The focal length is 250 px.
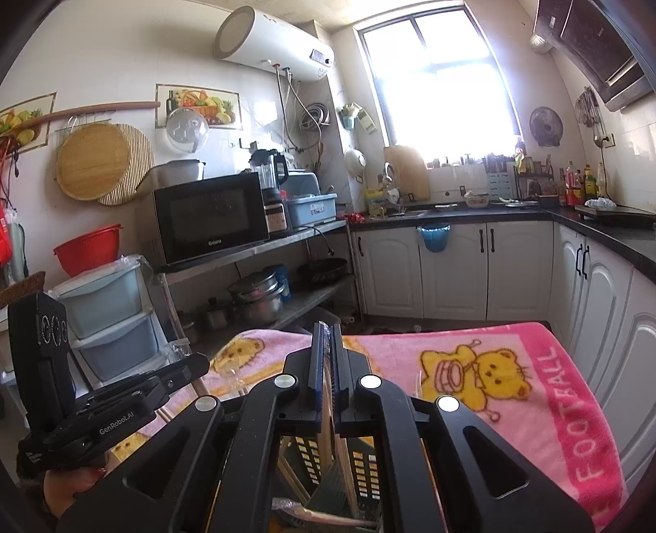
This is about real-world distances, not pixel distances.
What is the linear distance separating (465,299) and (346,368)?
148.0 cm

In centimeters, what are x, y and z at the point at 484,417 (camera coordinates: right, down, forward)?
(22.8, 21.3, 26.3)

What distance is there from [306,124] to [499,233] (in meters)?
1.487

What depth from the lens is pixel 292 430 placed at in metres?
0.066

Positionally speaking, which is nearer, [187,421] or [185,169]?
[187,421]

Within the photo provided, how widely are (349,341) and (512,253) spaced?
3.611 feet

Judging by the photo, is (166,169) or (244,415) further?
(166,169)

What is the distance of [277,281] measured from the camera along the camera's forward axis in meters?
1.191

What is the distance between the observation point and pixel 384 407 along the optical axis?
65 millimetres

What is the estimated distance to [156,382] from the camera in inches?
4.90

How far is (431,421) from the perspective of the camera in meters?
0.063

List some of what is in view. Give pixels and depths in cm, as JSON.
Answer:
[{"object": "basket", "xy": [365, 468], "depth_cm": 17.5}, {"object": "black microwave", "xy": [210, 217], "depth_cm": 77.9}]

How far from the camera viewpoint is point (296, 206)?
50.17 inches

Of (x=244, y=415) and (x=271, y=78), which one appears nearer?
(x=244, y=415)

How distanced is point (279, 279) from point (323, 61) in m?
1.609

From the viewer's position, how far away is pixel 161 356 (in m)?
0.687

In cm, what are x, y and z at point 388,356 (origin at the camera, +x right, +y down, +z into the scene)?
(12.9, 17.7, 48.5)

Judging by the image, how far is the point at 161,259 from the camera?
71.9 cm
